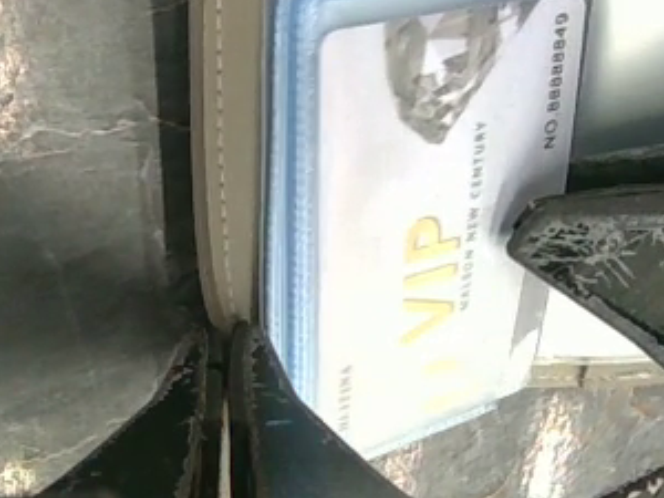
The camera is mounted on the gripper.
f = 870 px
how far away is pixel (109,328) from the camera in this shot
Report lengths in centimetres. 14.0 cm.
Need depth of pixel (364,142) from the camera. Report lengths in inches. Close to 5.6 in.
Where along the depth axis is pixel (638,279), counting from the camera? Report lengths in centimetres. Somewhere near 16.3 cm.
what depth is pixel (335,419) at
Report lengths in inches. It's 6.5 in away.
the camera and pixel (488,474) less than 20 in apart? yes
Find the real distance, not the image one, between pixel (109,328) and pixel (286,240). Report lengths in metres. ~0.033 m
